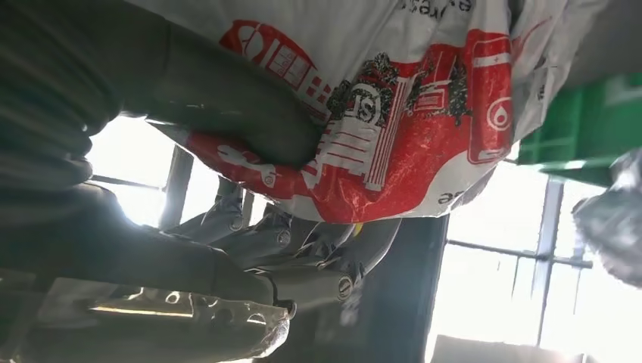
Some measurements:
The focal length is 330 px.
[INFO] distance from pixel (598, 151) to pixel (423, 291) (meters): 0.239
[INFO] pixel (382, 274) to pixel (293, 340) straight line (meters): 0.105
[INFO] pixel (293, 340) depth (meters): 0.297
[INFO] depth at pixel (527, 151) (meters): 0.428
[INFO] pixel (382, 274) camera distance (meters): 0.321
[INFO] pixel (598, 151) z distance from camera (meters): 0.343
